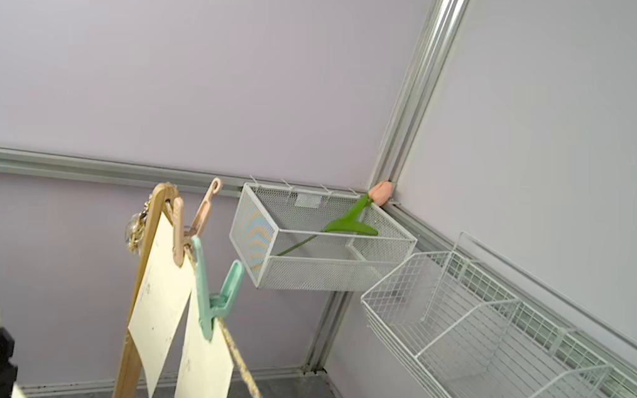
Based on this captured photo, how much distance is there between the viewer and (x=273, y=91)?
2.281 feet

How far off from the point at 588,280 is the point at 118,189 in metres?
0.624

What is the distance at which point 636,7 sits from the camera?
0.586 m

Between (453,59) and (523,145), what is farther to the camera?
(453,59)

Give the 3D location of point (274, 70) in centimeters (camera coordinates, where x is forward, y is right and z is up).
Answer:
(68.4, -7.7, 18.7)

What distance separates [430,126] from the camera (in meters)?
0.809

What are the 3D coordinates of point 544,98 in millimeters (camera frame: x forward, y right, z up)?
(657, 279, 118)

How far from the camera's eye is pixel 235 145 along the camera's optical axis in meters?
0.695

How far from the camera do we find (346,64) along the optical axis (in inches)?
29.40

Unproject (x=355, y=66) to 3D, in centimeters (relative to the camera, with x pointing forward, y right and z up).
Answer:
(75.7, 5.0, 20.3)

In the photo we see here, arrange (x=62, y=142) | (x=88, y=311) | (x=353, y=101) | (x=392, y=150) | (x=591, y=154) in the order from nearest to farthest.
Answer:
(x=62, y=142) → (x=591, y=154) → (x=88, y=311) → (x=353, y=101) → (x=392, y=150)

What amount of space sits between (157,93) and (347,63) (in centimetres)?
31.9

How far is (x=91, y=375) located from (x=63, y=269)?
0.224 m

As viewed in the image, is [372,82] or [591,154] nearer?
[591,154]

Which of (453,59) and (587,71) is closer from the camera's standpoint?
(587,71)

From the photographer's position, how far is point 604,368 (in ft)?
1.799

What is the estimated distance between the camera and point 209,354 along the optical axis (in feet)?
0.939

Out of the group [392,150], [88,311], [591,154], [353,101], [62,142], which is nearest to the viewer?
[62,142]

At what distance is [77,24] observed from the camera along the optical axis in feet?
1.686

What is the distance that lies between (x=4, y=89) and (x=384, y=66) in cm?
59.8

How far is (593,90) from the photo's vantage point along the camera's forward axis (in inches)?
23.97

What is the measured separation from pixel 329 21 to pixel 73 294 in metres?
0.589

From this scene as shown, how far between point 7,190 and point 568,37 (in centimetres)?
77.4
